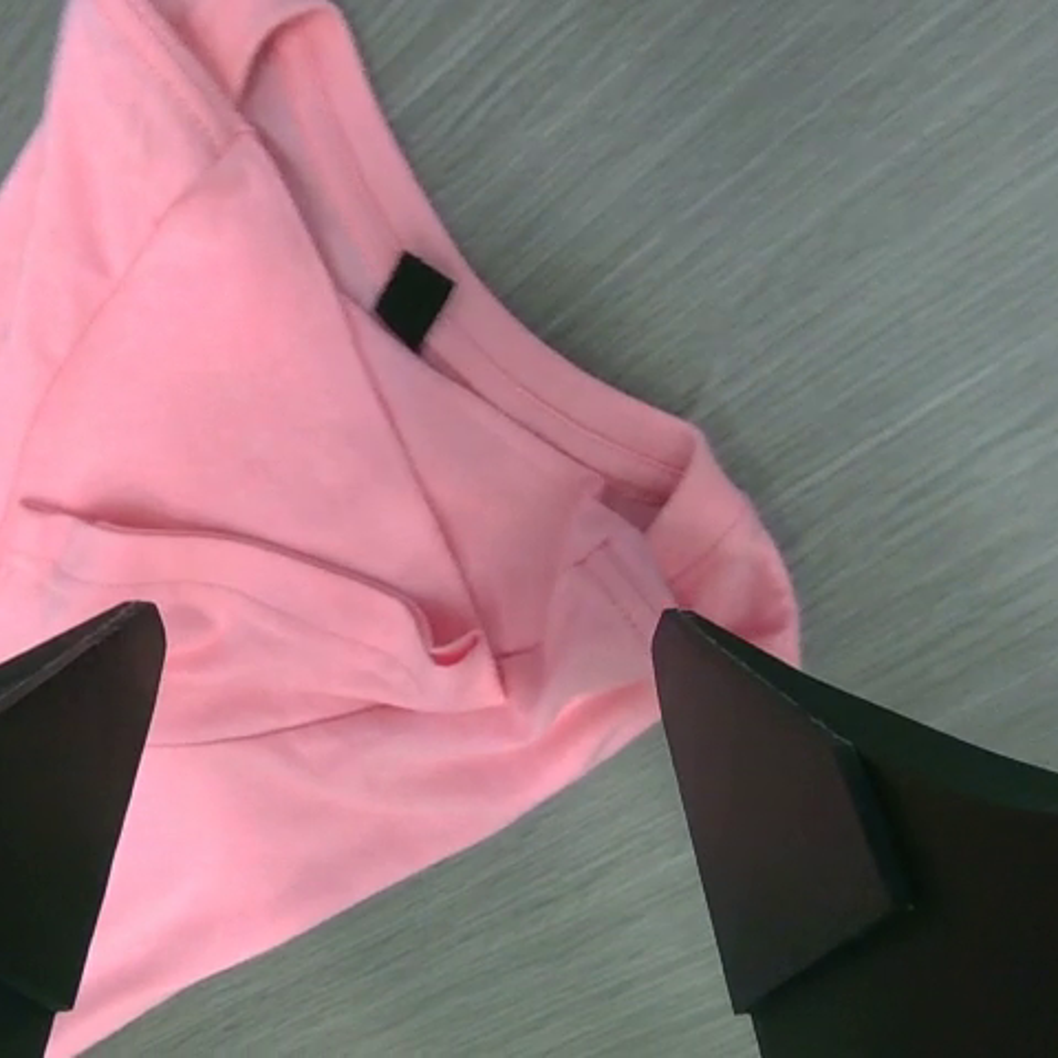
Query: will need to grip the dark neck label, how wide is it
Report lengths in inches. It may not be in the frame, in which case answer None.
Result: 0.6
